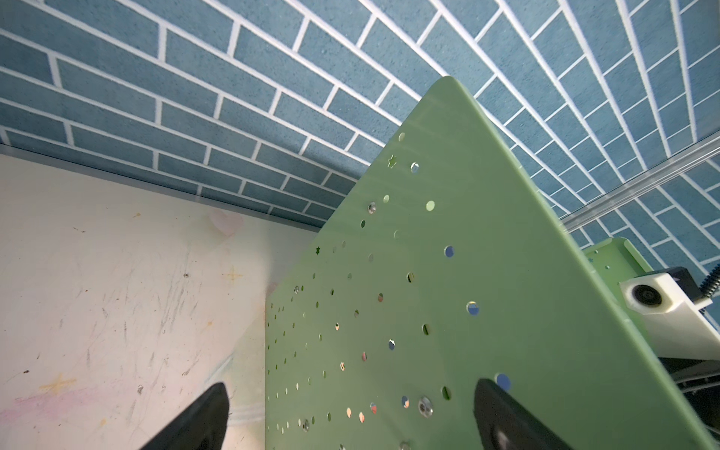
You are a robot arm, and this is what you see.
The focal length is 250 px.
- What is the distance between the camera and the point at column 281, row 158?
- I'd estimate 41.0 cm.
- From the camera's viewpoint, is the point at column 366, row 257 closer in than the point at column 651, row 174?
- Yes.
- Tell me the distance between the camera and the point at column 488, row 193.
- Roughly 12.4 cm from the viewpoint.
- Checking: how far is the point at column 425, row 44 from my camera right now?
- Roughly 31.0 cm from the viewpoint.
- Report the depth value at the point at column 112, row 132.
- Approximately 33.7 cm.
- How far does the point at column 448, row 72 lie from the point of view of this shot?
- About 34.1 cm from the camera.
